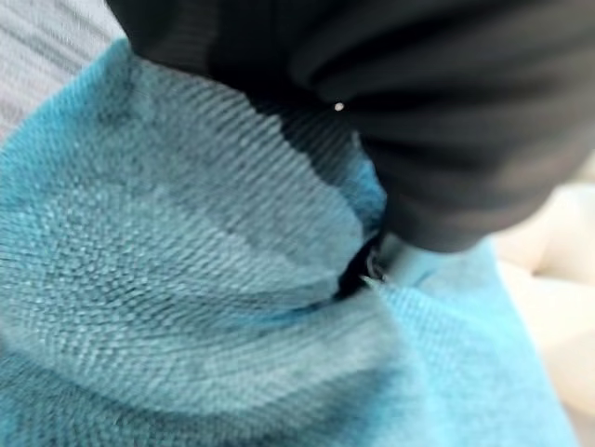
In camera coordinates, the point at (459, 388) has a depth of 8.3 centimetres.
The direct distance between the point at (227, 44) and the point at (540, 397) works out to 13.7 centimetres.
From the viewpoint of this photo, the point at (540, 397) is 9.5 centimetres away.
The point at (473, 401) sits 8.3 centimetres from the camera.
Along the camera's viewing axis, the point at (343, 149) is 7.7 centimetres out.
